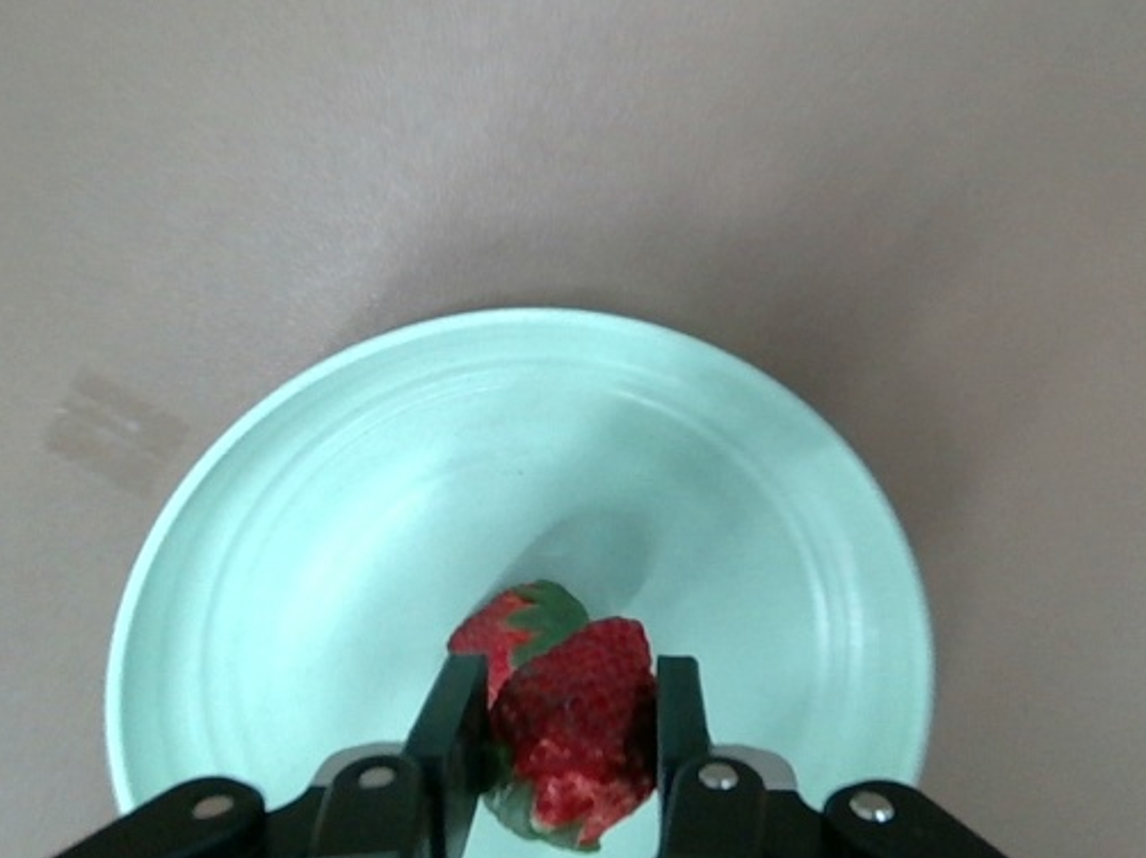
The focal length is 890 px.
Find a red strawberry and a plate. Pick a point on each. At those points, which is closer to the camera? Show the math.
Red strawberry: at (574, 717), depth: about 14.3 cm
Plate: at (466, 455), depth: about 22.5 cm
Depths: 14.3 < 22.5
Answer: red strawberry
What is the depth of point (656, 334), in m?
0.21
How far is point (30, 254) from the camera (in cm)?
21.2
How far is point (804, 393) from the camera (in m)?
0.24
